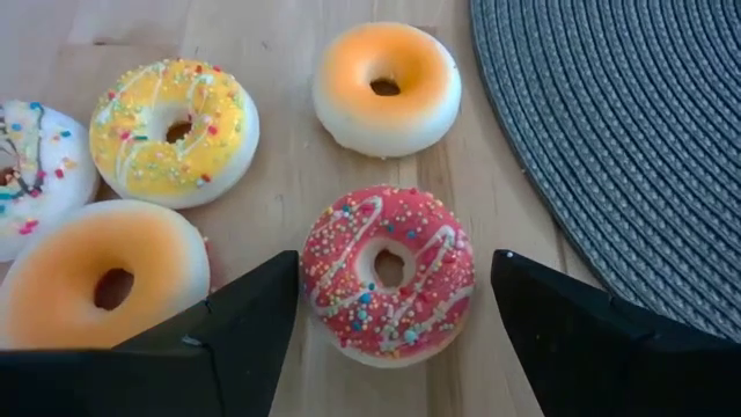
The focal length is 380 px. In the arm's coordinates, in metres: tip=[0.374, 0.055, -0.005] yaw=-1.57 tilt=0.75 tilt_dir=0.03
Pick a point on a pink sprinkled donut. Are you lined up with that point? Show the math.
Pink sprinkled donut: pixel (388, 272)
Where the gripper would land if lowered vertically: (404, 271)
Error right in the picture ≈ -0.004 m
Error up in the picture ≈ -0.002 m
Picture right, in the arm's axes = (cos(yaw), sin(yaw)) = (cos(-1.57), sin(-1.57)) = (0.001, -1.000)
Picture up, in the arm's axes = (-sin(yaw), cos(yaw)) = (1.000, 0.001)
Move = error right × picture right + error up × picture up = -0.004 × (0.001, -1.000) + (-0.002) × (1.000, 0.001) = (-0.002, 0.004) m
Goal = tip + move = (0.374, 0.055) + (-0.002, 0.004) = (0.372, 0.059) m
Length of the move = √((-0.002)² + 0.004²) = 0.004 m
Lined up (within 0.02 m)? 0.004 < 0.02, so yes
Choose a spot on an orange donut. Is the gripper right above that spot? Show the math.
Orange donut: pixel (386, 86)
Where the gripper would land if lowered vertically: (404, 271)
Error right in the picture ≈ -0.004 m
Error up in the picture ≈ 0.061 m
Picture right, in the arm's axes = (cos(yaw), sin(yaw)) = (cos(-1.57), sin(-1.57)) = (0.001, -1.000)
Picture up, in the arm's axes = (-sin(yaw), cos(yaw)) = (1.000, 0.001)
Move = error right × picture right + error up × picture up = -0.004 × (0.001, -1.000) + 0.061 × (1.000, 0.001) = (0.061, 0.004) m
Goal = tip + move = (0.374, 0.055) + (0.061, 0.004) = (0.435, 0.059) m
Length of the move = √(0.061² + 0.004²) = 0.061 m
Lined up (within 0.02 m)? 0.061 ≥ 0.02, so no
